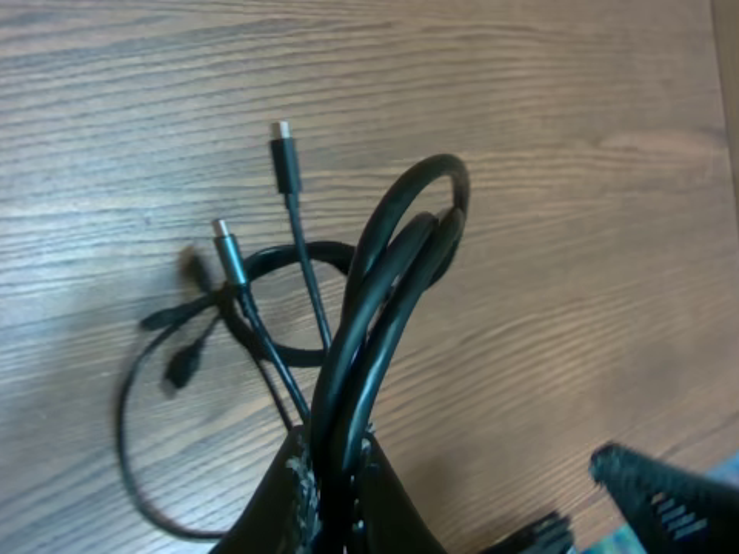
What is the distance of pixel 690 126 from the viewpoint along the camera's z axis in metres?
0.639

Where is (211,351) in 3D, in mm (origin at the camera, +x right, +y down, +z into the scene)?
(-114, 54, 355)

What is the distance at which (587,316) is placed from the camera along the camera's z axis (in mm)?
544

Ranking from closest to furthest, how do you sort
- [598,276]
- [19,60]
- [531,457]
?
[19,60]
[531,457]
[598,276]

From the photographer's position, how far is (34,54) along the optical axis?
303 millimetres

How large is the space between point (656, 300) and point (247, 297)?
489 mm

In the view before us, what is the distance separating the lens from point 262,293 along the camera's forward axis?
37.3 cm

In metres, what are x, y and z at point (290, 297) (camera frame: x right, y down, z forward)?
(-0.062, 0.016, 0.384)

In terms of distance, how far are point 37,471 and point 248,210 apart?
0.721 feet

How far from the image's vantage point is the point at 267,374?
14.73 inches

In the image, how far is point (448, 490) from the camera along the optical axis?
454 mm

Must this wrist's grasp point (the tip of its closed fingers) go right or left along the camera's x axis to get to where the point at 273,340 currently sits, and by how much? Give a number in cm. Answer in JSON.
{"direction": "left", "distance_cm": 6.6}

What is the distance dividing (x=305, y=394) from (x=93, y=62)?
0.277 metres

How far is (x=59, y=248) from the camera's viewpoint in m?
0.308

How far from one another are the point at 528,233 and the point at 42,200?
1.362ft

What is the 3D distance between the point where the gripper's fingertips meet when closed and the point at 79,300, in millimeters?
286

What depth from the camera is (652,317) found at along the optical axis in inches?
23.46

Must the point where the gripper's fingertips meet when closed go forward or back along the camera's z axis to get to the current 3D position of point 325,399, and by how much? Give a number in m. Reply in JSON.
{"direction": "back", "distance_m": 0.018}

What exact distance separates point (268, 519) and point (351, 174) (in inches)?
14.48

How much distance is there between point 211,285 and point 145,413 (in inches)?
3.85

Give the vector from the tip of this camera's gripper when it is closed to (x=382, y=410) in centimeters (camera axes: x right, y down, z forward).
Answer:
(1.6, 7.8, 32.7)

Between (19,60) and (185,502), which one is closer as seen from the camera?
(19,60)

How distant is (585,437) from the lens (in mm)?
541

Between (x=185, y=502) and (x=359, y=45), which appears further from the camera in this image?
(x=359, y=45)

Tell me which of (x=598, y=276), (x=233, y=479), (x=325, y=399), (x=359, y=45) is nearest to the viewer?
(x=325, y=399)

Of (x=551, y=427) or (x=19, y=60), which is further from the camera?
(x=551, y=427)

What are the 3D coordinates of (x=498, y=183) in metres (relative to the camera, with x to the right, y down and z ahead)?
(0.122, -0.089, 0.486)
